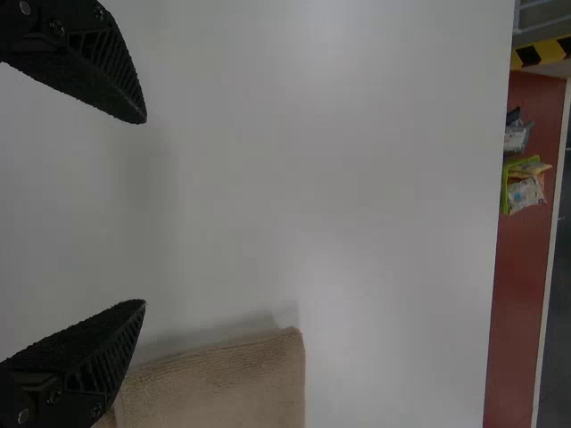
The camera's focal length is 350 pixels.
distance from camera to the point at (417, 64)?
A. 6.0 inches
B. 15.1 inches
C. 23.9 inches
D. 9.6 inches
B. 15.1 inches
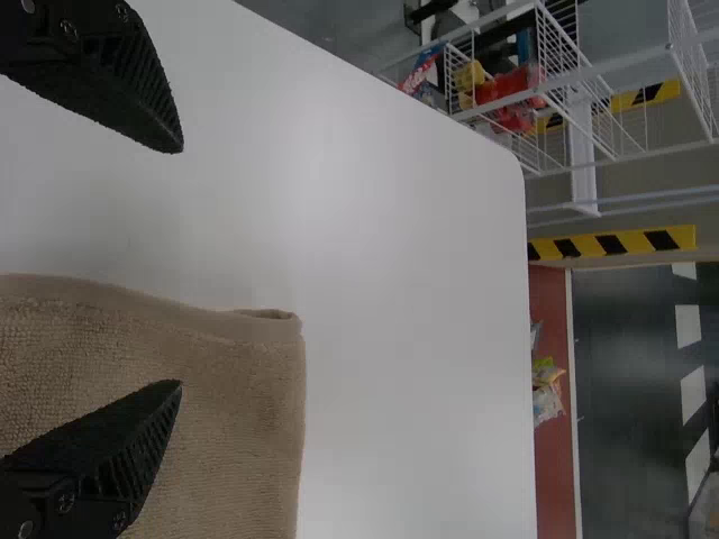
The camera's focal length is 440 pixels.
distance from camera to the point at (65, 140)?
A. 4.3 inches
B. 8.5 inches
B. 8.5 inches
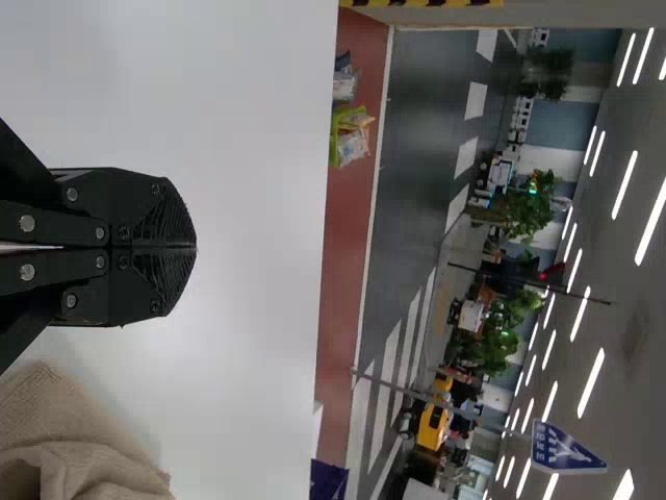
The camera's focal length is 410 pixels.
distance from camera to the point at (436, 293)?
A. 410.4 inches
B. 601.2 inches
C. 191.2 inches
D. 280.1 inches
D. 280.1 inches
